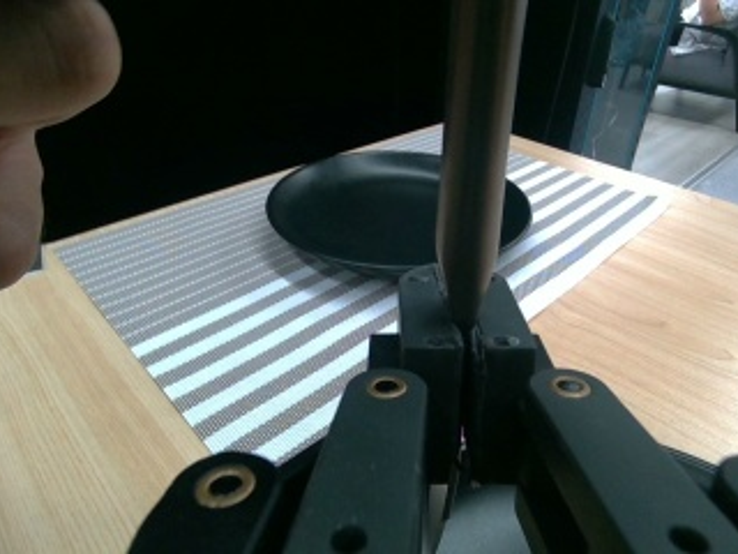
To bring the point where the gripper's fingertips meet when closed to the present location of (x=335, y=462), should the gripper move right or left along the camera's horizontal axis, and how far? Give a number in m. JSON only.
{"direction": "left", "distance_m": 0.021}

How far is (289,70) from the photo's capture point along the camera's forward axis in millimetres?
1243

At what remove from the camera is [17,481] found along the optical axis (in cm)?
23.6

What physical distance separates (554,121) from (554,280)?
122.9 cm

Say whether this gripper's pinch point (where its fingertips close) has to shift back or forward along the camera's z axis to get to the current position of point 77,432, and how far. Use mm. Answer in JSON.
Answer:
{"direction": "forward", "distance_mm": 146}

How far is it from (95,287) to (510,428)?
349 mm

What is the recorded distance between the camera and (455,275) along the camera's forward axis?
0.08 meters

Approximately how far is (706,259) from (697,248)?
0.02 metres

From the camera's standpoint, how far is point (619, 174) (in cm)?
52.3

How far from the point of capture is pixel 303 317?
326 millimetres

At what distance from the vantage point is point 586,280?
35.8cm

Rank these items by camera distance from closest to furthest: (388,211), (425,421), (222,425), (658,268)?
1. (425,421)
2. (222,425)
3. (658,268)
4. (388,211)

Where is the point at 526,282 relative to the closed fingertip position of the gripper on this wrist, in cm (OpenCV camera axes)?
(9.7, -0.2, 24.4)

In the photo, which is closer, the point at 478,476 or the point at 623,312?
the point at 478,476

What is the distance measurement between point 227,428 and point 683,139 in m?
3.07

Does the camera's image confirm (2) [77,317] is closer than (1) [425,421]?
No

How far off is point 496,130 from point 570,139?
157.2 centimetres

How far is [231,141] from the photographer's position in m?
1.23

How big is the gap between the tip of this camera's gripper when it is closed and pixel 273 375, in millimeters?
193

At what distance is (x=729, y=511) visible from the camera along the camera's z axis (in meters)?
0.05

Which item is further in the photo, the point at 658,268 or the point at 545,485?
the point at 658,268

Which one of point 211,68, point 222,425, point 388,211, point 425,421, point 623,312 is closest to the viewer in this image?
point 425,421

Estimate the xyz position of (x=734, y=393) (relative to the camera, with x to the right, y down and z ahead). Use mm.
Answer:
(206, 66, 265)

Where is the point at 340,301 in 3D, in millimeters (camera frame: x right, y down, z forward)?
(-19, 16, 341)

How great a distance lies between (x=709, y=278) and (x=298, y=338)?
30.7cm

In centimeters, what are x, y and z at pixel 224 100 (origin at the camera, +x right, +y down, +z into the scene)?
(-32.7, -40.5, 117.2)

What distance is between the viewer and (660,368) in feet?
0.93
